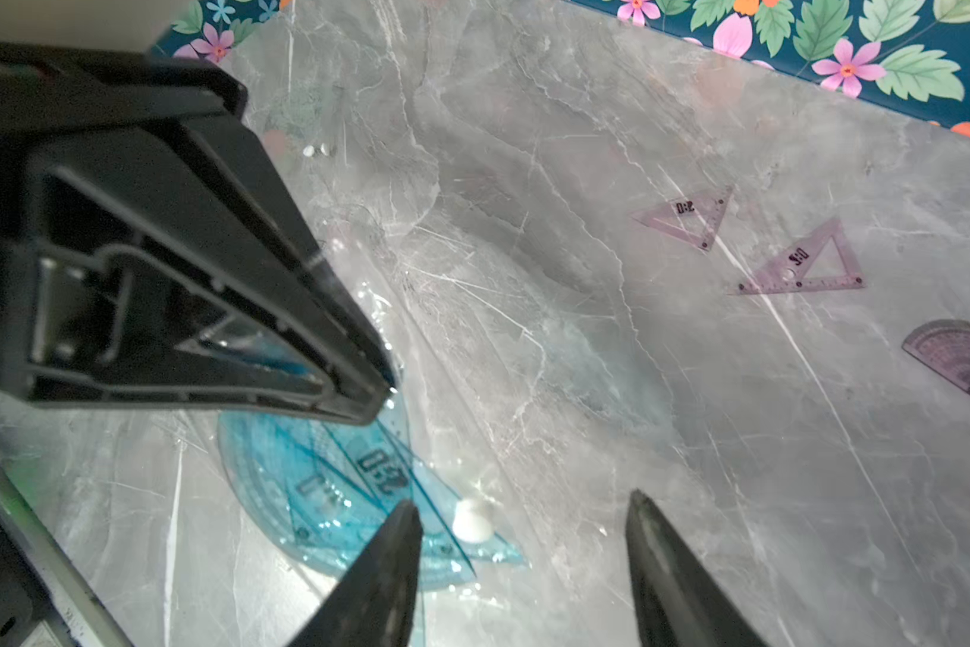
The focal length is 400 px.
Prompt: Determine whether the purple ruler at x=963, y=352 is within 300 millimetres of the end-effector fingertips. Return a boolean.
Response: false

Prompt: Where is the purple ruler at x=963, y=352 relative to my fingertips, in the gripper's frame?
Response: right by 347 millimetres, down by 89 millimetres, forward by 196 millimetres

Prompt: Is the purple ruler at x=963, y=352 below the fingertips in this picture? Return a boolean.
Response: false

